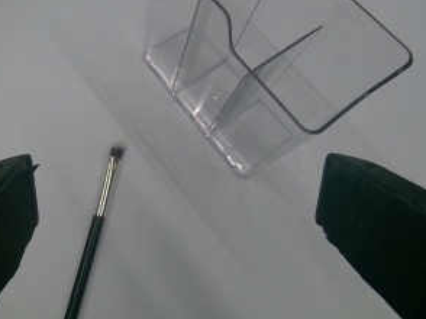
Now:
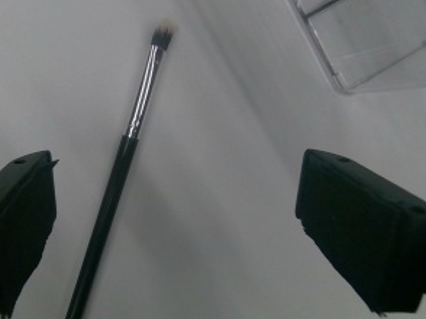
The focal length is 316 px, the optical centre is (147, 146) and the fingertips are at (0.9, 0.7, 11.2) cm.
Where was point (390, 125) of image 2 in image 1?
[279, 196]
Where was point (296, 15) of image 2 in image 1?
[201, 134]
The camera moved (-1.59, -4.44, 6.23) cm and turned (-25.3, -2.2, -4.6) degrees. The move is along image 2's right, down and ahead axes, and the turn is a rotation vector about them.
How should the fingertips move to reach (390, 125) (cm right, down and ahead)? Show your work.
Same point in image 1: (279, 196)
Lens distortion: small
Corrected for the turn = (279, 196) rotated by (25.3, 2.2, 4.6) degrees = (298, 65)
Shift in x = 298 - 390 = -92 px
Pixels from centre = 298 - 147 = 151 px
Depth = (focal length × move right - pixels from centre × move ahead) / shift = (316 × (-1.59) - 151 × 6.23) / (-92) = (-502.44 - 940.73) / (-92) = -1443.17 / (-92) = 15.7 cm
Right of the camera = (x - centre x) × depth / focal length = (390 - 147) × 15.7 / 316 = 12.1 cm
Down from the camera = (y - centre y) × depth / focal length = (125 - 146) × 15.7 / 316 = -1.0 cm
Offset = (right, down, depth) - fingertips = (12.1, -1.0, 15.7) - (0.9, 0.7, 11.2) = (11.2, -1.7, 4.5) cm
Between the fingers? no
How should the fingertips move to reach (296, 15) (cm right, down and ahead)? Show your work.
Same point in image 1: (201, 134)
Lens distortion: small
Corrected for the turn = (201, 134) rotated by (25.3, 2.2, 4.6) degrees = (228, -13)
Shift in x = 228 - 296 = -68 px
Pixels from centre = 228 - 147 = 81 px
Depth = (focal length × move right - pixels from centre × move ahead) / shift = (316 × (-1.59) - 81 × 6.23) / (-68) = (-502.44 - 504.63) / (-68) = -1007.07 / (-68) = 14.8 cm
Right of the camera = (x - centre x) × depth / focal length = (296 - 147) × 14.8 / 316 = 7.0 cm
Down from the camera = (y - centre y) × depth / focal length = (15 - 146) × 14.8 / 316 = -6.1 cm
Offset = (right, down, depth) - fingertips = (7.0, -6.1, 14.8) - (0.9, 0.7, 11.2) = (6.1, -6.8, 3.6) cm
Between the fingers? no
